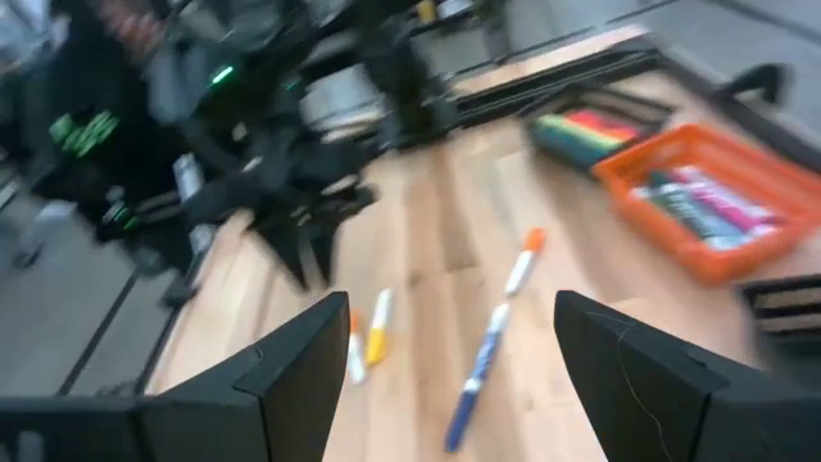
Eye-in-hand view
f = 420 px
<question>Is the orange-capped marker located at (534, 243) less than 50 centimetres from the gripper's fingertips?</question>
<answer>Yes</answer>
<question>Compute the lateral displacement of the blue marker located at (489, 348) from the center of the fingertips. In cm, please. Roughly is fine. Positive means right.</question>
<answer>6</answer>
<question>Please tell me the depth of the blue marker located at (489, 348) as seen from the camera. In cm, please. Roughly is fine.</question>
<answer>37</answer>
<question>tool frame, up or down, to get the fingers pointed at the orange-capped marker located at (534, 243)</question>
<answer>down</answer>
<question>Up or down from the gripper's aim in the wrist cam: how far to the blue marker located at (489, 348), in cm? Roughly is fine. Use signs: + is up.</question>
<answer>-17</answer>
